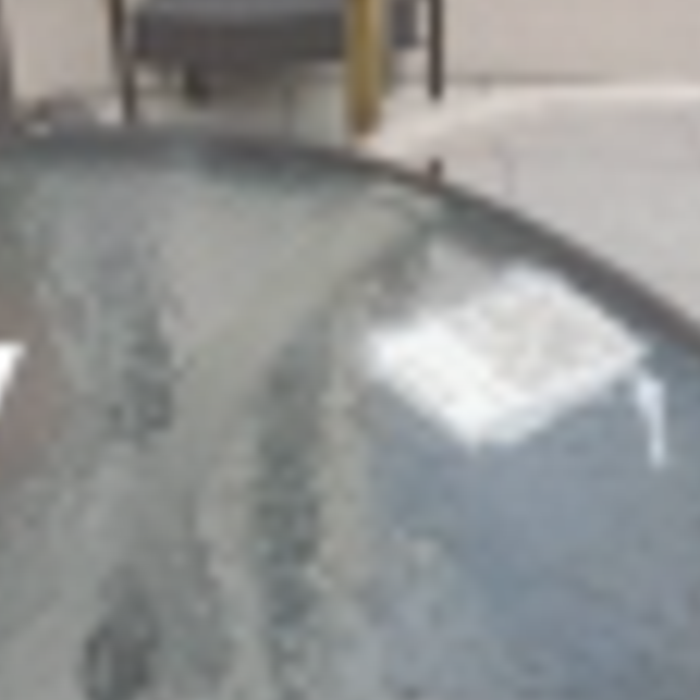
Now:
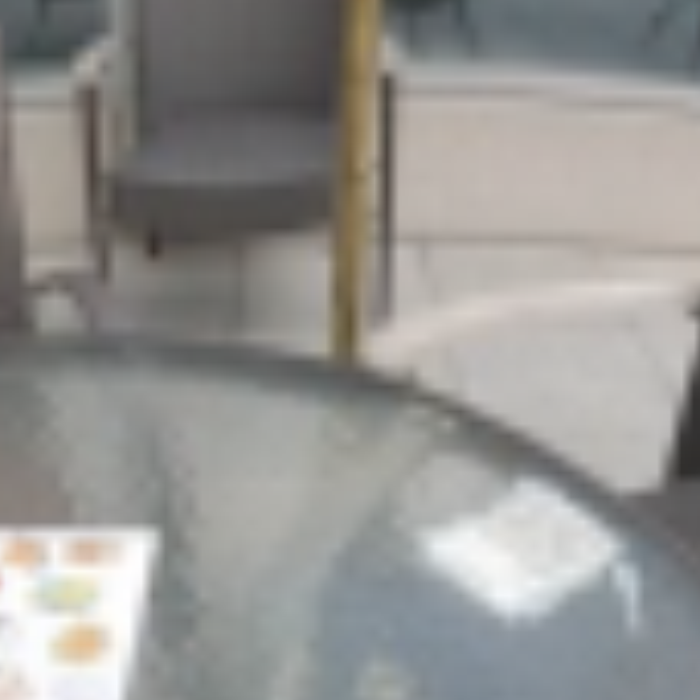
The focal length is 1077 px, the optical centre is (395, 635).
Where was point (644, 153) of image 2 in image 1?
out of view
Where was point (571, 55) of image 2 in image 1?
out of view
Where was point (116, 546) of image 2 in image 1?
out of view
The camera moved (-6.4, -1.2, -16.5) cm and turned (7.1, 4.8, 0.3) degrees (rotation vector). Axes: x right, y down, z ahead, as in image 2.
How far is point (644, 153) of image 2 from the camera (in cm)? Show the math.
Match in image 1: out of view, so can't triangulate
Depth by eye ≈ 267.4 cm
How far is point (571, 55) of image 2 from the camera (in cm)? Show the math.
Match in image 1: out of view, so can't triangulate
Depth by eye ≈ 266.3 cm
